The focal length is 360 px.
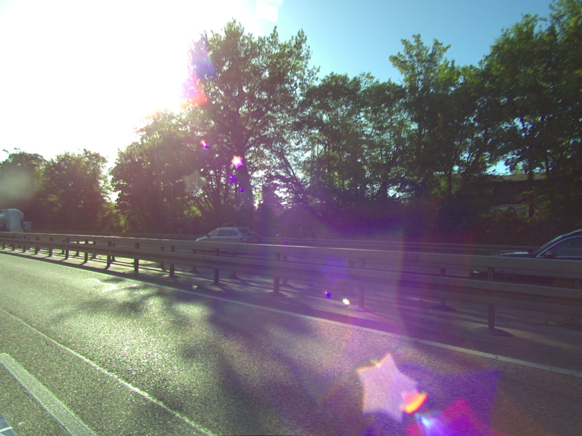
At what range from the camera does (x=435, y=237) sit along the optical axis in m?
21.4

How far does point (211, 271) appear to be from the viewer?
41.6 ft

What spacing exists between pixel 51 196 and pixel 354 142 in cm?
5143

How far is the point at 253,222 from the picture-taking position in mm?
31064

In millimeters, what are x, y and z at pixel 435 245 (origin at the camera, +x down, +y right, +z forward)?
(1382, 7347, 19089)

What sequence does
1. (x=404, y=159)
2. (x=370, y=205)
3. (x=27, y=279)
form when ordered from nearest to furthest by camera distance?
1. (x=27, y=279)
2. (x=404, y=159)
3. (x=370, y=205)

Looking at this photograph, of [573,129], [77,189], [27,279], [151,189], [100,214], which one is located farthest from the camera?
[100,214]

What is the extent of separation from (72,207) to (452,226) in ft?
158

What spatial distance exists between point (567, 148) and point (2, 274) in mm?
21418

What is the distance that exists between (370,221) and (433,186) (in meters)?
5.62

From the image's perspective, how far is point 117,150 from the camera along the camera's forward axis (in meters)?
45.5

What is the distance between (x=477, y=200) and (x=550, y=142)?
252 inches

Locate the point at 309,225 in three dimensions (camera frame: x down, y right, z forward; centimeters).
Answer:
(50, 134, 2688)

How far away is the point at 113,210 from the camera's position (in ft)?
159

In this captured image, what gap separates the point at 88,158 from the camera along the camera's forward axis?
167ft

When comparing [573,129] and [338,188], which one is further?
[338,188]

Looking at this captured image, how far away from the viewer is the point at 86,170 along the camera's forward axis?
50107 mm

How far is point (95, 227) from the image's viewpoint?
48581 millimetres

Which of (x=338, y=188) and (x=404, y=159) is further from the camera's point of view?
(x=338, y=188)

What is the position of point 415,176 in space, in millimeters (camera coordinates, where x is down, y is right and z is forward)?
(-2635, 8032, 24093)

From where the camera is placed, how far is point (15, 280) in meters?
8.90

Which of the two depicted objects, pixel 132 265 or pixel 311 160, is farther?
pixel 311 160

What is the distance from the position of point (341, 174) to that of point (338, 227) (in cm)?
736
